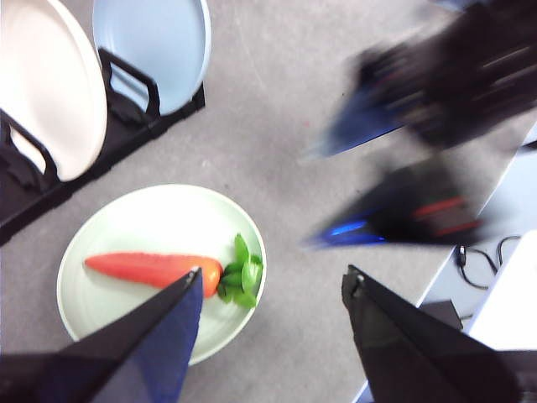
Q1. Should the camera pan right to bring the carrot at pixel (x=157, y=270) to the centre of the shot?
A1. No

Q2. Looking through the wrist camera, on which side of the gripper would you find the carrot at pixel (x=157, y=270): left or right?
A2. Left

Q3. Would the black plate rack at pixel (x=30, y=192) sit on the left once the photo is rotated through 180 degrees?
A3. No

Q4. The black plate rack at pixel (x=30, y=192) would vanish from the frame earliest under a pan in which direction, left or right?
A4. Right

